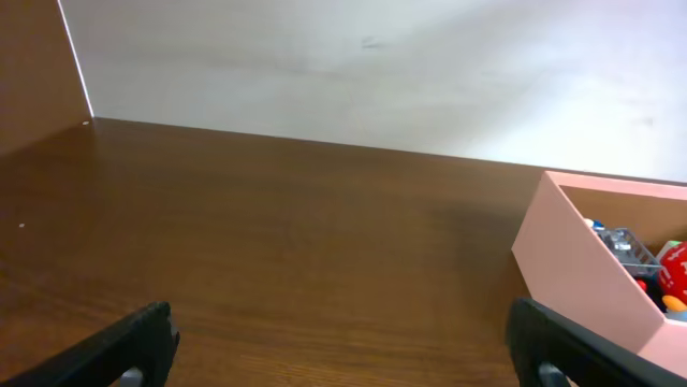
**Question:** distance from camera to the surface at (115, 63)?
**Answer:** 61.5cm.

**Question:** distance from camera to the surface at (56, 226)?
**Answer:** 38.2cm.

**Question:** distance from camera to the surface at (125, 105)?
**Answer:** 65.4cm.

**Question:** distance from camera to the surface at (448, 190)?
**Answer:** 51.0cm.

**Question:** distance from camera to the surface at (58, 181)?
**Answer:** 46.0cm.

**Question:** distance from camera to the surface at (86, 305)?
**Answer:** 29.4cm.

